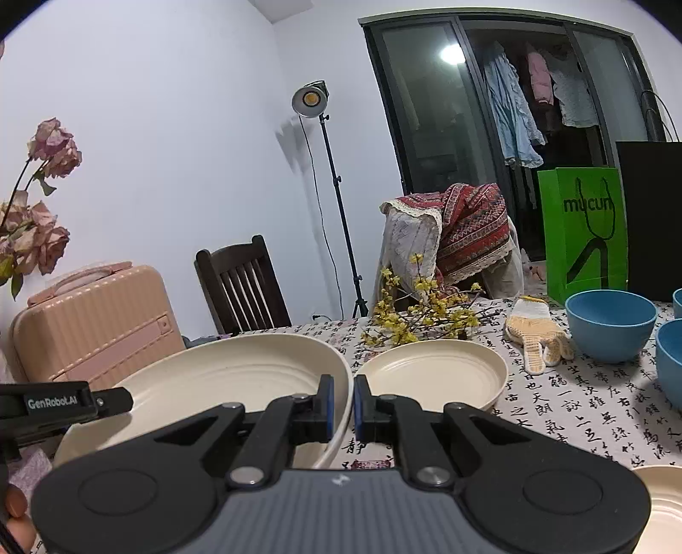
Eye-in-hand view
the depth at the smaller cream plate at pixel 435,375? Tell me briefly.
From the viewpoint of this photo, the smaller cream plate at pixel 435,375 is 42.1cm away.
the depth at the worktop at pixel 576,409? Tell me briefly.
From the viewpoint of this photo, the worktop at pixel 576,409 is 27.3cm away.
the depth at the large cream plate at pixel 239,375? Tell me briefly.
From the viewpoint of this photo, the large cream plate at pixel 239,375 is 21.4cm away.
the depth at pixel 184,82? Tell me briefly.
From the viewpoint of this photo, pixel 184,82 is 81.6cm away.
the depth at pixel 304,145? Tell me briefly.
From the viewpoint of this photo, pixel 304,145 is 181.6cm away.
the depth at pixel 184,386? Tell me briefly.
From the viewpoint of this photo, pixel 184,386 is 21.4cm away.
